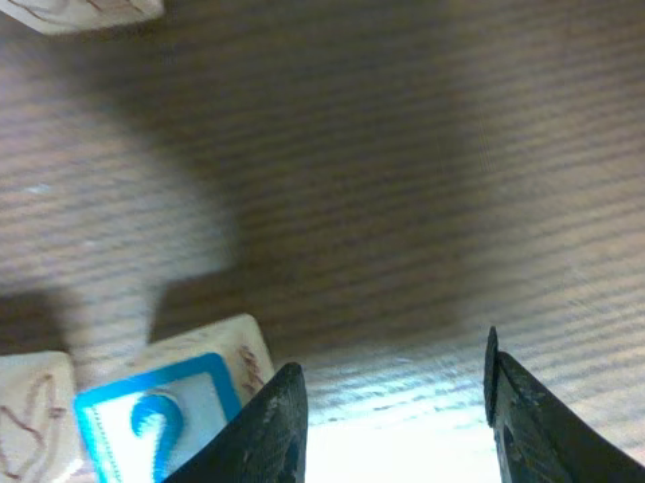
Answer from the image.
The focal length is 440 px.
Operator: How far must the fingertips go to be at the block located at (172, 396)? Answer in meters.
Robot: 0.043 m
